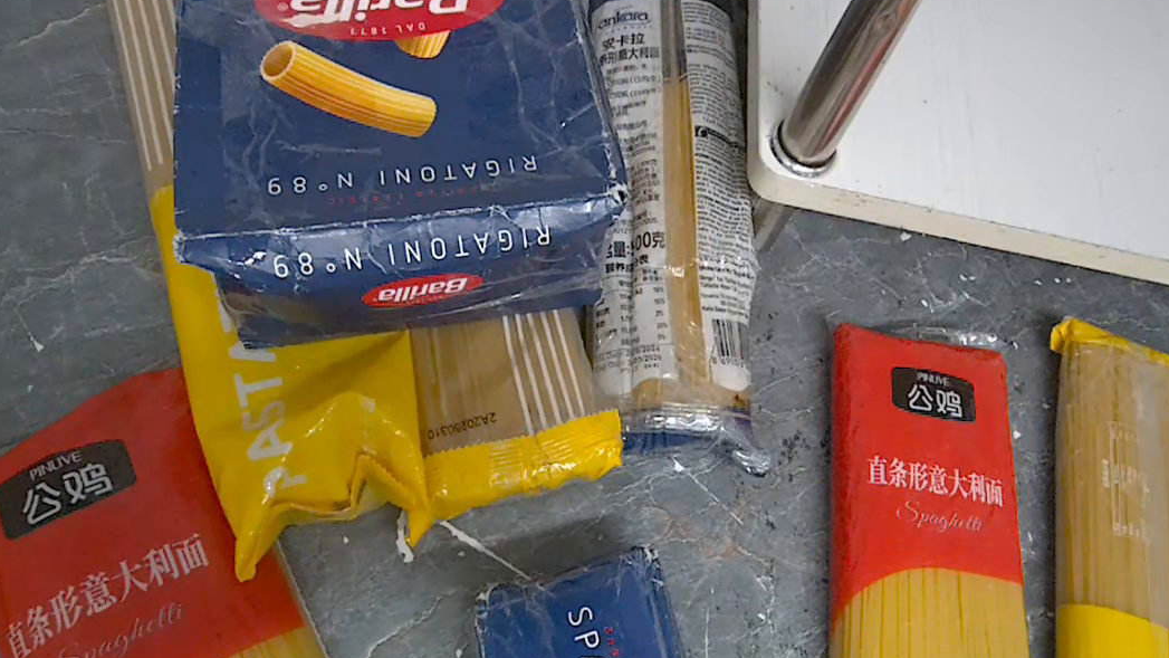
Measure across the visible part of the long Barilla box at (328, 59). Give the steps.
Physical span: about 13.7 cm
Edges: (177, 66), (588, 48)
Apparent span = sqrt((588 - 177)^2 + (66 - 48)^2) = 411 px
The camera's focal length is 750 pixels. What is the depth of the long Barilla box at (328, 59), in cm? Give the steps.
Distance from the camera = focal length * physical span / apparent span = 750 * 13.7 / 411 = 25.0 cm
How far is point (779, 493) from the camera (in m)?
0.34
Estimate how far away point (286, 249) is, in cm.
23.0
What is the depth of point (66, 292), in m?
0.30
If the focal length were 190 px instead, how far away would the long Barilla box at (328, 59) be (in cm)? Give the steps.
Distance from the camera = focal length * physical span / apparent span = 190 * 13.7 / 411 = 6.3 cm
